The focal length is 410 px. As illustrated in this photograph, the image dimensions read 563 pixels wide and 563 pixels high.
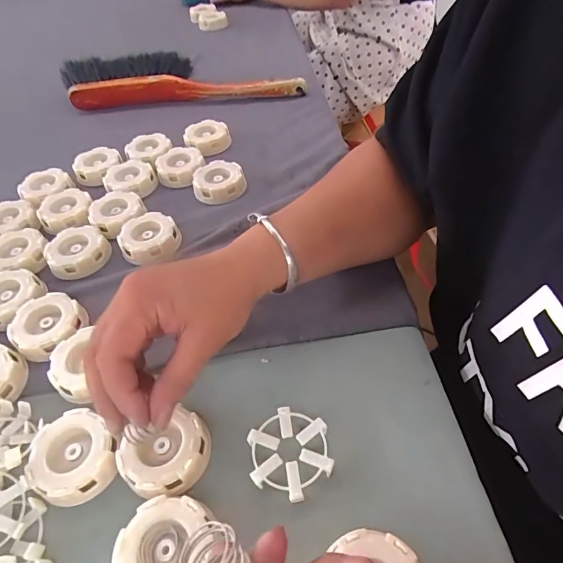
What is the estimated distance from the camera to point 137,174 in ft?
1.666

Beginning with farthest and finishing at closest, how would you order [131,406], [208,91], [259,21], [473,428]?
[259,21] → [208,91] → [473,428] → [131,406]

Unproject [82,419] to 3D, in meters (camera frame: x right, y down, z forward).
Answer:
(-0.148, 0.102, 0.305)

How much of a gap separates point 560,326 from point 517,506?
235mm

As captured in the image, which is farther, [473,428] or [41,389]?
[473,428]

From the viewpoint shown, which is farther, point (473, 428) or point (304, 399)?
point (473, 428)

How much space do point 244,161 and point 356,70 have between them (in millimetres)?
604

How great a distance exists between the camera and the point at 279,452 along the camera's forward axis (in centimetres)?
28.5

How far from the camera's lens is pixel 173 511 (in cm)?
26.1

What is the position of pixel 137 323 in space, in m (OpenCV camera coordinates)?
(-0.087, 0.025, 0.249)

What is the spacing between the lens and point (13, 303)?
14.87 inches

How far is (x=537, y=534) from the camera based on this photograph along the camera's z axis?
36.2cm

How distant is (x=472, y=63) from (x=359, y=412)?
0.801 ft

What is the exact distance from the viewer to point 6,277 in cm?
39.6

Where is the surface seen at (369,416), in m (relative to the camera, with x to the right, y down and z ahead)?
(0.066, 0.102, 0.310)

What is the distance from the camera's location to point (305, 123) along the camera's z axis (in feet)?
1.904

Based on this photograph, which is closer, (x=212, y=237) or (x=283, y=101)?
(x=212, y=237)

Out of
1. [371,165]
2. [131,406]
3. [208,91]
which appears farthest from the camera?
[208,91]

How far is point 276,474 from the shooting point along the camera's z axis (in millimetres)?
276

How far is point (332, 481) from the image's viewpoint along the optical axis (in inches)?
11.16

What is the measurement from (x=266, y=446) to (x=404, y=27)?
3.174 ft

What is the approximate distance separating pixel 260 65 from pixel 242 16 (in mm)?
120

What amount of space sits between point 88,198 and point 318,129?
1.012ft
